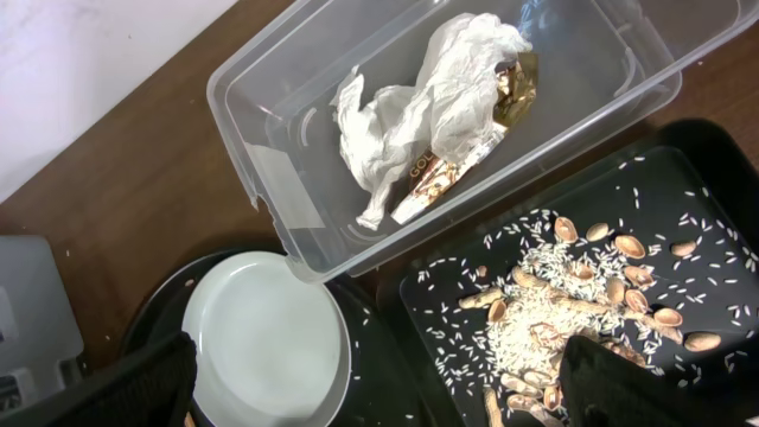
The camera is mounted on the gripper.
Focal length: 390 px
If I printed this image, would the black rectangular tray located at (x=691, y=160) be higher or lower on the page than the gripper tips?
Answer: In the image, the black rectangular tray located at (x=691, y=160) appears higher than the gripper tips.
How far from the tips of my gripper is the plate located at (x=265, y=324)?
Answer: That's about 32.0 cm.
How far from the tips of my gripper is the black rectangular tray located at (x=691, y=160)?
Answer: That's about 31.2 cm.
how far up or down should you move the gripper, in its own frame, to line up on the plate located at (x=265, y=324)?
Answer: Go 19.0 cm down.
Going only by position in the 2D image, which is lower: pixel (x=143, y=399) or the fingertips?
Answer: In the 2D image, pixel (x=143, y=399) appears lower than the fingertips.
